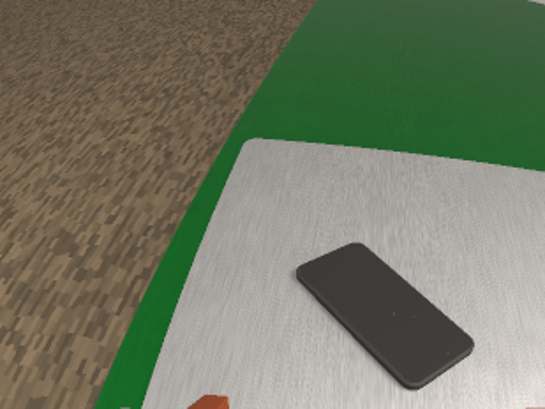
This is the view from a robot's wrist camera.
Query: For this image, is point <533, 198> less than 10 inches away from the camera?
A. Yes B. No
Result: B
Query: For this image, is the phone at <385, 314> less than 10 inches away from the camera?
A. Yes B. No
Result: B
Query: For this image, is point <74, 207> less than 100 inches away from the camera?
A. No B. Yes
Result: B
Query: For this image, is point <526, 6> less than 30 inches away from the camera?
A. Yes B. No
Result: B
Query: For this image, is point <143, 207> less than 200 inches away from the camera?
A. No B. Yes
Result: B
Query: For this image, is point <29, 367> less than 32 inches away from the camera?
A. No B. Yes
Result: A
